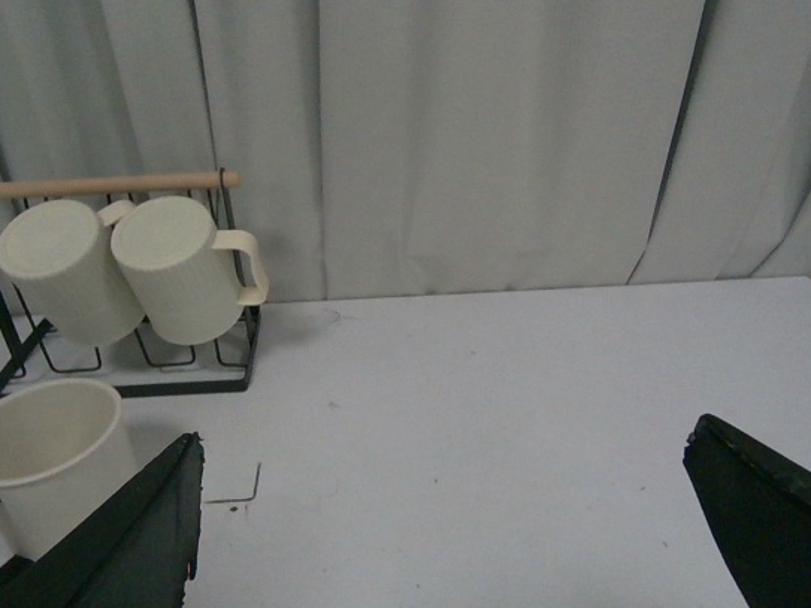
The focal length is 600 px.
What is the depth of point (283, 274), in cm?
62.5
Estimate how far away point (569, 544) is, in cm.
37.9
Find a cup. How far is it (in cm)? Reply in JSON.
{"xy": [171, 251], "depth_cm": 42.2}
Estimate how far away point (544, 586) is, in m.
0.355
